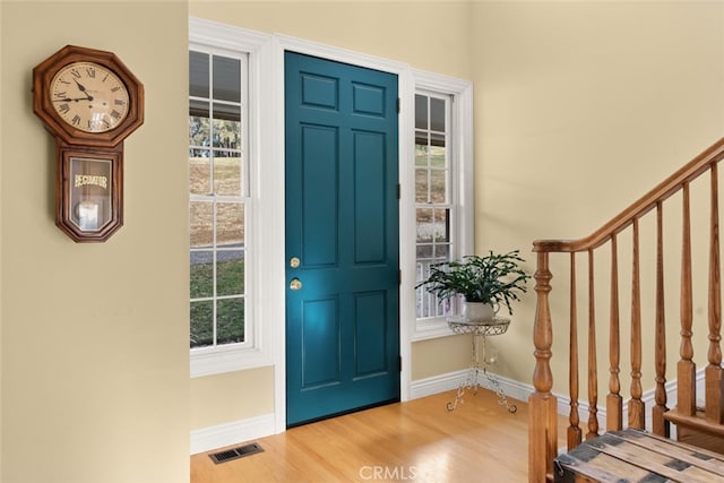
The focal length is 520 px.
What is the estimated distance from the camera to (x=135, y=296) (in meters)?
2.07

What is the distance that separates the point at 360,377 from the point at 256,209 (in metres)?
1.37

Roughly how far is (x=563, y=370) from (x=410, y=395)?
1091mm

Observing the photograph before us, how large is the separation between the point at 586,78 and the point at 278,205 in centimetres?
217

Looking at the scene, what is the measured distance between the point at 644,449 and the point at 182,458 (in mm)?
1790

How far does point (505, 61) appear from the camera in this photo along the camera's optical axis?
13.0 ft

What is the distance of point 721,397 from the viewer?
191 cm

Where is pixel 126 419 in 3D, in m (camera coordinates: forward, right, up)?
(2.05, -0.92, -0.70)

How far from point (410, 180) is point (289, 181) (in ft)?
3.24

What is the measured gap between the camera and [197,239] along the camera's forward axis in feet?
10.0

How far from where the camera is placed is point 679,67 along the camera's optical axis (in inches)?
117

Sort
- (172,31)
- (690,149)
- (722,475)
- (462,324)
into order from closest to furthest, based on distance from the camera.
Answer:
(722,475) < (172,31) < (690,149) < (462,324)

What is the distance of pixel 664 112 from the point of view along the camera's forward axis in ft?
9.91

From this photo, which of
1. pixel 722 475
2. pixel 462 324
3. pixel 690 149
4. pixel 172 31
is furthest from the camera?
pixel 462 324

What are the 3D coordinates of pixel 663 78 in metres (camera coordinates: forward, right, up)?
(3.03, 1.75, 0.95)

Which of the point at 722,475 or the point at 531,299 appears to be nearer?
the point at 722,475

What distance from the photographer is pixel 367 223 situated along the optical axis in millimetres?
3637

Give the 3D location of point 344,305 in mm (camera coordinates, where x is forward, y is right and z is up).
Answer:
(3541, -119, -437)

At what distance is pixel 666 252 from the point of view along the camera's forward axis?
2.99 metres

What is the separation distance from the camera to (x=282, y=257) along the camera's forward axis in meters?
3.24

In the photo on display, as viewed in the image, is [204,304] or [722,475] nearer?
[722,475]

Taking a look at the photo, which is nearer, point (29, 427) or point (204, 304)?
point (29, 427)

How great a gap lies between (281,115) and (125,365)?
178 cm
